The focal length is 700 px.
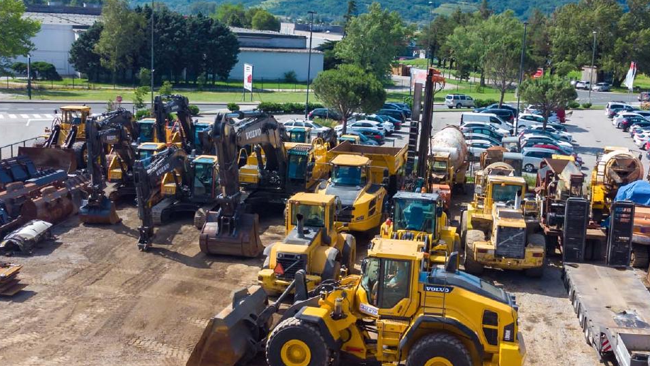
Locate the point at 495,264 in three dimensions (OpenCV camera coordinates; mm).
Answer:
(4222, 2013, 16963)

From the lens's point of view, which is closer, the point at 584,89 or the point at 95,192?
the point at 95,192

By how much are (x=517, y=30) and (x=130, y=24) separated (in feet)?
126

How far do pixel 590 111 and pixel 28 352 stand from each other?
53.8 metres

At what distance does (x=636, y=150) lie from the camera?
38891 mm

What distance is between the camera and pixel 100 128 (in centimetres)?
2331

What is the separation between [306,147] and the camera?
23.9 meters

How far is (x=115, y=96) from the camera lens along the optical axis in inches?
2315

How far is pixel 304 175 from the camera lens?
23.8 meters

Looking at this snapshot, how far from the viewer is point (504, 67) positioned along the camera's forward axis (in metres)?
50.7

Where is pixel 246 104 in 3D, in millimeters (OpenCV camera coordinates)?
(-6162, -6264, 56373)

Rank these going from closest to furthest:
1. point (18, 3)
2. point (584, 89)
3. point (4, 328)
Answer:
point (4, 328) < point (18, 3) < point (584, 89)

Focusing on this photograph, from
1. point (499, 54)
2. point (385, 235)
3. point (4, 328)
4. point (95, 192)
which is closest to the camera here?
point (4, 328)

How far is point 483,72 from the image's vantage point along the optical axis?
211 feet

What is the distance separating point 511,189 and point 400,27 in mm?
49676

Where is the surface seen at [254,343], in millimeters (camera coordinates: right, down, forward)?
(-1210, 2811, 12399)

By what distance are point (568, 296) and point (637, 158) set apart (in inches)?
361

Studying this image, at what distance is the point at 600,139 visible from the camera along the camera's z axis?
139ft

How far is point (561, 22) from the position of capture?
3046 inches

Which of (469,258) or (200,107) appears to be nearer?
(469,258)

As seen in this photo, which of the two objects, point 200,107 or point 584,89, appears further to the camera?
point 584,89

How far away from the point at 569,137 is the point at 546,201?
69.0 ft

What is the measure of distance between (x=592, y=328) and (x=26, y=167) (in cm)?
2022
